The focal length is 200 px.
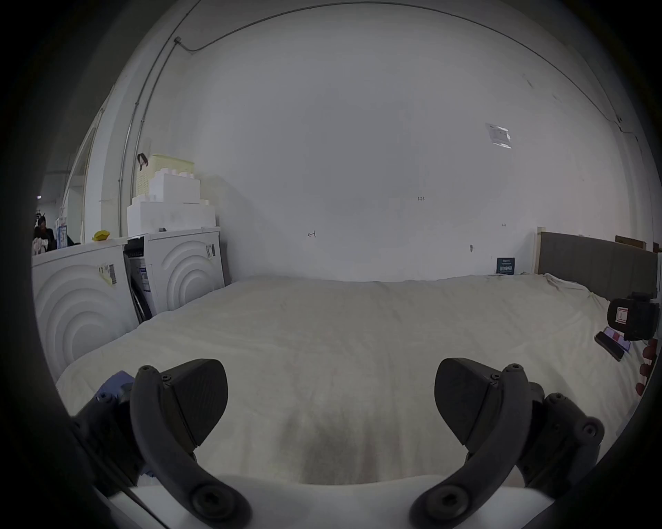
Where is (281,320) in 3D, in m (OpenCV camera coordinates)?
(-0.157, 0.175, 0.595)

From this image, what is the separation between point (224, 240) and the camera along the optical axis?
1.239 metres

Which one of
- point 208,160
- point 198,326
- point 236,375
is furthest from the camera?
point 208,160

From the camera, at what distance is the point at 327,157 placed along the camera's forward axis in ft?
3.398

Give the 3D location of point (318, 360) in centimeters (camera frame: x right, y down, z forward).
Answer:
(-3.0, 21.2, 40.4)

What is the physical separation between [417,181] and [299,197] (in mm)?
693

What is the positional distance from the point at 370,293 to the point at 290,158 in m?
0.911

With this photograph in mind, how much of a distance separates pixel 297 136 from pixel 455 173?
3.239 ft

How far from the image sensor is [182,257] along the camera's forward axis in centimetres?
80.7

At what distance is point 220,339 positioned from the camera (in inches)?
18.21

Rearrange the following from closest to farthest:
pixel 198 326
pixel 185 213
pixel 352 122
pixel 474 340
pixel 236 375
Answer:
pixel 236 375
pixel 474 340
pixel 198 326
pixel 185 213
pixel 352 122

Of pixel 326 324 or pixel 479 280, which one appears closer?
pixel 326 324

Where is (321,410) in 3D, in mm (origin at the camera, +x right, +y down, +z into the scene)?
(-17, 243, 270)

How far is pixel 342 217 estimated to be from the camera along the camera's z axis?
1096 millimetres

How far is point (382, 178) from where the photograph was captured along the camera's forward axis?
1.017 metres

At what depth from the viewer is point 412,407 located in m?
0.256

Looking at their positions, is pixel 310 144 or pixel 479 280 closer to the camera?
pixel 479 280

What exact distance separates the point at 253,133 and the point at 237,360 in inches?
52.52

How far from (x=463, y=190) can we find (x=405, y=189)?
37.8cm

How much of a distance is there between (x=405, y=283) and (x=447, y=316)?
1.343 ft

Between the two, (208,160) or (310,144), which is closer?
(310,144)

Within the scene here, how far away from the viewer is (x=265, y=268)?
1.227 meters

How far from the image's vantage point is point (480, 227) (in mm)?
972
